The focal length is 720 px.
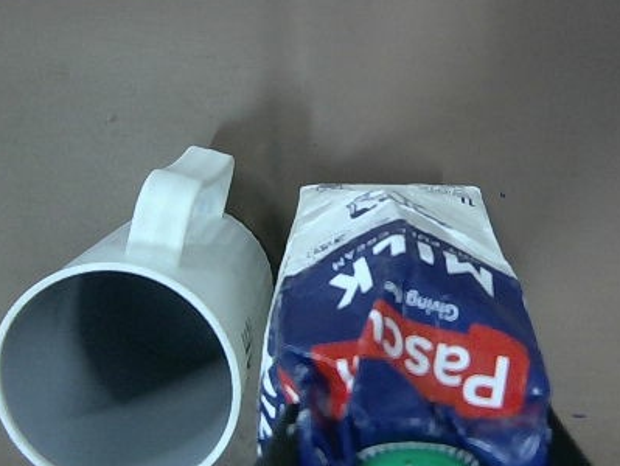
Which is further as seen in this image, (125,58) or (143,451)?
(125,58)

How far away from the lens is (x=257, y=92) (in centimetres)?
30.8

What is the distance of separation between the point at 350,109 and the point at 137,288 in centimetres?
12.4

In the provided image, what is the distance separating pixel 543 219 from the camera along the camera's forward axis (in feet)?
1.026

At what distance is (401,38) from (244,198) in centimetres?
9.7

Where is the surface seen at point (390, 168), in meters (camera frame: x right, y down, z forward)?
(0.035, -0.028, 0.312)

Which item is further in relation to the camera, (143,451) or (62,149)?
(62,149)

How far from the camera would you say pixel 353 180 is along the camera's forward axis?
315 millimetres

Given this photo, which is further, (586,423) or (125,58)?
(586,423)

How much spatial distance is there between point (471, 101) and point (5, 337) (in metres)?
0.198

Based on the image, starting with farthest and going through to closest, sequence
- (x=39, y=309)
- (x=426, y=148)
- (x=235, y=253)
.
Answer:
1. (x=426, y=148)
2. (x=235, y=253)
3. (x=39, y=309)

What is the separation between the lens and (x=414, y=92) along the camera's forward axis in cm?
30.2

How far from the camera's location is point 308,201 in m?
0.267

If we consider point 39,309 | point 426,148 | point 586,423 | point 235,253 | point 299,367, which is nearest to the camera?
point 299,367

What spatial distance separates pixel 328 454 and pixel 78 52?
23.2cm

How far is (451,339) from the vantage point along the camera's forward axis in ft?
0.505

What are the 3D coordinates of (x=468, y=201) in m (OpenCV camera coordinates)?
(0.058, -0.012, 0.264)

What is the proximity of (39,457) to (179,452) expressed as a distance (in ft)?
0.149

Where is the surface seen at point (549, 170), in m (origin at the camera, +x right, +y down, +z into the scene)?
(0.104, -0.027, 0.306)

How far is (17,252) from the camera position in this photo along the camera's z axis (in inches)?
13.34

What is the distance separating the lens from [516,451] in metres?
0.139

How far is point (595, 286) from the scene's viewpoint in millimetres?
319

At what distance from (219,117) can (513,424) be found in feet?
0.681
